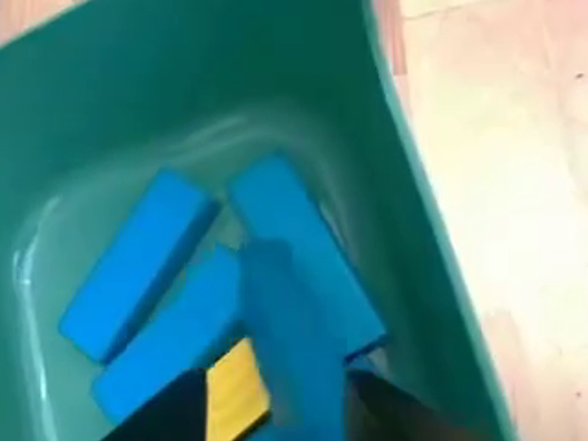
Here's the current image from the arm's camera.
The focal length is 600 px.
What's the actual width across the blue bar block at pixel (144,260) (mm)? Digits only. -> 26
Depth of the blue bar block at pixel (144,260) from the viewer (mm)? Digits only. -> 220
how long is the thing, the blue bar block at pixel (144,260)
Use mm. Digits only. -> 74
